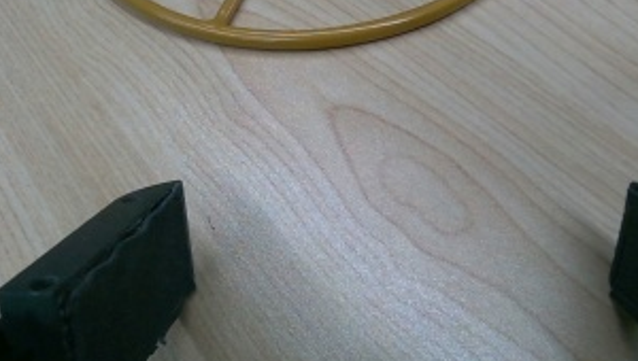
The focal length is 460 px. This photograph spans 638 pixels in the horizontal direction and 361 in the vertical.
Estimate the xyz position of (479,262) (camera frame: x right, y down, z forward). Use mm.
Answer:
(35, 18, 98)

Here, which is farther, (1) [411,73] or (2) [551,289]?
(1) [411,73]

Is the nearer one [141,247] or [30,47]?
[141,247]

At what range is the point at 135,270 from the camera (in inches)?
2.79

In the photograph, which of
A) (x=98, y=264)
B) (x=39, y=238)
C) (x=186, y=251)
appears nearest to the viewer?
(x=98, y=264)

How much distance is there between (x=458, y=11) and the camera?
0.130 m

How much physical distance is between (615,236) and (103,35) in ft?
0.471

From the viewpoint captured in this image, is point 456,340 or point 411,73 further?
point 411,73

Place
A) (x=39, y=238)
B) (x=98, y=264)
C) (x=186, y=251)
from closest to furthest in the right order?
(x=98, y=264) < (x=186, y=251) < (x=39, y=238)

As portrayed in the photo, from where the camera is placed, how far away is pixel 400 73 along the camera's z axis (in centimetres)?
12.2

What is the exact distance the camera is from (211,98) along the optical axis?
0.404ft

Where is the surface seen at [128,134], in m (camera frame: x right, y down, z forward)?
(-0.047, -0.012, 0.120)

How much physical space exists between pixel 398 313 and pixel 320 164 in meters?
0.039

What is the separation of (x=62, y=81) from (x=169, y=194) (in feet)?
0.231

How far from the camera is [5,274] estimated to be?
10.7cm

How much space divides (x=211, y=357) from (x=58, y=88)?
0.084 metres

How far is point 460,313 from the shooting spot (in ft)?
0.307

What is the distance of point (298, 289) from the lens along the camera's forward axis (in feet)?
0.325

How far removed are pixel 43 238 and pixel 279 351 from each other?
60mm

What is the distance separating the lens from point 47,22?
140 mm

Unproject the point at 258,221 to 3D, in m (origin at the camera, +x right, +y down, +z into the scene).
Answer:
(-0.013, 0.009, 0.107)

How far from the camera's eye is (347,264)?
10.0 centimetres

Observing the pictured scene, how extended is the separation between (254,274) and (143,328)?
3.0 cm
